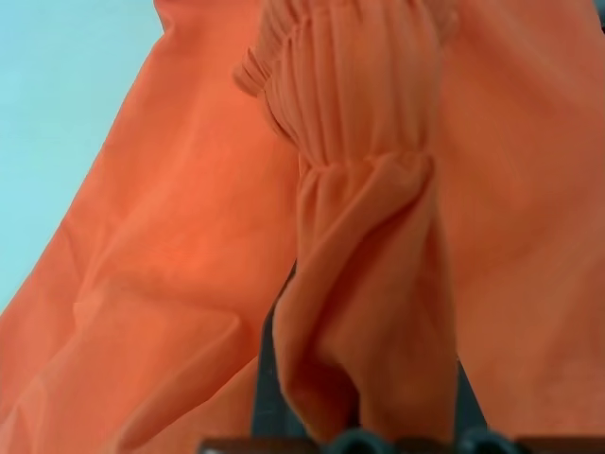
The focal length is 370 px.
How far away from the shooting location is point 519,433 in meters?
0.11

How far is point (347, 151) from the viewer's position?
70 millimetres

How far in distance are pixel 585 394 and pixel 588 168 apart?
0.241ft

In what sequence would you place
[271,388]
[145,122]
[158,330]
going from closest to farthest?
[271,388], [158,330], [145,122]

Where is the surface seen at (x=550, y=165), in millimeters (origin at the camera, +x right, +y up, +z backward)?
(84, 21, -126)

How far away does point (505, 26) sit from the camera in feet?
0.44

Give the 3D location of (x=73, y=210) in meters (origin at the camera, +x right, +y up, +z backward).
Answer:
(-0.093, 0.007, -0.151)

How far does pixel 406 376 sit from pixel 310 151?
1.85 inches

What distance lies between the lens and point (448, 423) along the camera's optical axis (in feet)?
0.23

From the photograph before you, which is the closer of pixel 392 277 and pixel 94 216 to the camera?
pixel 392 277

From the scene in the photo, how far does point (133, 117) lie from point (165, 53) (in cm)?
3.0

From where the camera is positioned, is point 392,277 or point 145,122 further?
point 145,122

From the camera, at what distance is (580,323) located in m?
0.12

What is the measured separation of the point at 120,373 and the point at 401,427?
0.270ft

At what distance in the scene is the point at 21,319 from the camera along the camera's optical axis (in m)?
0.15

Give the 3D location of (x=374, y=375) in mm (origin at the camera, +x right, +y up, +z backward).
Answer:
(14, -28, -71)

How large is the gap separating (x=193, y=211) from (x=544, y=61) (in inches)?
5.27

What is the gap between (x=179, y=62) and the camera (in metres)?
0.15

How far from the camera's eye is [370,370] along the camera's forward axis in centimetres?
7.1

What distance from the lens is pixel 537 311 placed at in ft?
0.39

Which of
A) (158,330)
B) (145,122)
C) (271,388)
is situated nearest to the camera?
(271,388)

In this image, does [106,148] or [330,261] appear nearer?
[330,261]
